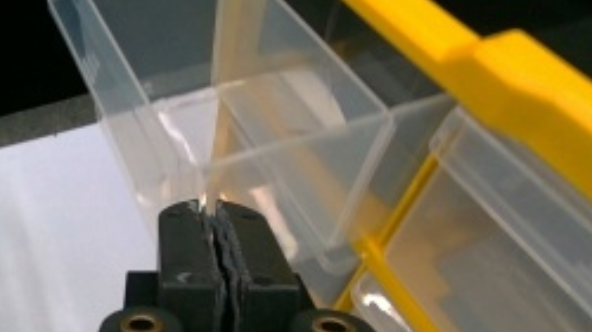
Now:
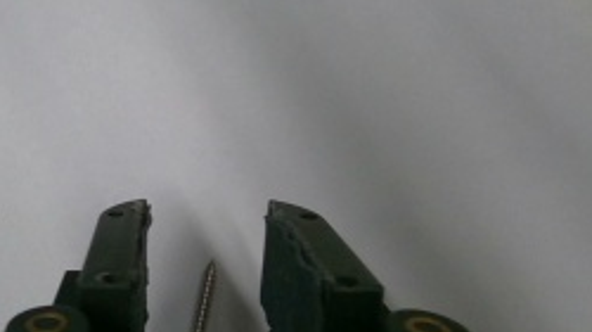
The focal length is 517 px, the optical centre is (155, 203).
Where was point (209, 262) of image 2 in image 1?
out of view
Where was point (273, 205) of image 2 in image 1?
on the gripper
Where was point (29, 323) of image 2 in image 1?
on the gripper
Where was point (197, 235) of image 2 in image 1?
out of view
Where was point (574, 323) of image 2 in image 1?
out of view
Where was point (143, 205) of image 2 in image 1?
on the gripper
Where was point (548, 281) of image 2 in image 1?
out of view
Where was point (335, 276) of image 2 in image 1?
on the gripper
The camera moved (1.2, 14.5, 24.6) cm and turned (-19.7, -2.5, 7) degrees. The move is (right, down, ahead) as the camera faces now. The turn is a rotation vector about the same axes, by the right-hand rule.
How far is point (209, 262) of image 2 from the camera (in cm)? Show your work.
Match in image 1: out of view, so can't triangulate
Depth ≈ 12.0 cm
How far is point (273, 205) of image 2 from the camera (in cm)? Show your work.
Match in image 1: it moves with the camera, so can't triangulate
Depth ≈ 9.4 cm
